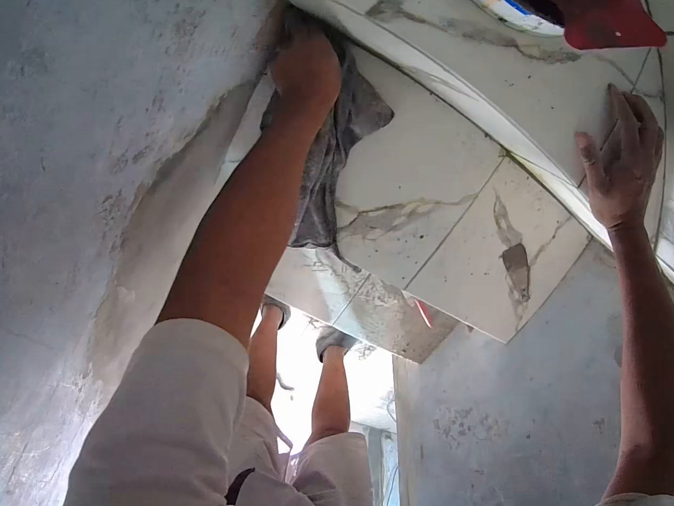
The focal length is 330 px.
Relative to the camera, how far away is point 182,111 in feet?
0.86

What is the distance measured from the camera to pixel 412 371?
973mm

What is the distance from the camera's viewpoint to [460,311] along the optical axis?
1.962 ft

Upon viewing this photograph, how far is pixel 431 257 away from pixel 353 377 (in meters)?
2.43

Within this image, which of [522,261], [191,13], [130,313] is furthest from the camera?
[522,261]

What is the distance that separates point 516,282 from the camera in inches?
21.96

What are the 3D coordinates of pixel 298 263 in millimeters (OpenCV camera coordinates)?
(-96, 25, 816)

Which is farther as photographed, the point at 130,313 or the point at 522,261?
the point at 522,261

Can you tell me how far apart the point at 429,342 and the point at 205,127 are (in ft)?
2.62

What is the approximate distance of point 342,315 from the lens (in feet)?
2.86

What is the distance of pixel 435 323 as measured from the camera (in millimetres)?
855

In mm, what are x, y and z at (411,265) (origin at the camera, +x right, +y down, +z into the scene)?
(126, 22, 554)

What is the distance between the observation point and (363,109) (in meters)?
0.41

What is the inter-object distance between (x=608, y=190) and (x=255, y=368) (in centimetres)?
82.8

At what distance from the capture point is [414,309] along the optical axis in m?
0.84

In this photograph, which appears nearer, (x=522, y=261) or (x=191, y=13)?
(x=191, y=13)

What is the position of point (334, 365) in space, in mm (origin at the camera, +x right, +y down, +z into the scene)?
(-8, 362, 1020)

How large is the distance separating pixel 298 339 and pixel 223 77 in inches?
85.04

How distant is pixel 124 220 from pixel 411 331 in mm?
775

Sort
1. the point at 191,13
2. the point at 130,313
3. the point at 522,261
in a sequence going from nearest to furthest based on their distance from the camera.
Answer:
the point at 191,13 < the point at 130,313 < the point at 522,261

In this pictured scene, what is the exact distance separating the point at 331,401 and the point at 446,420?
344mm

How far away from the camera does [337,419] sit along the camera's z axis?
83.6cm
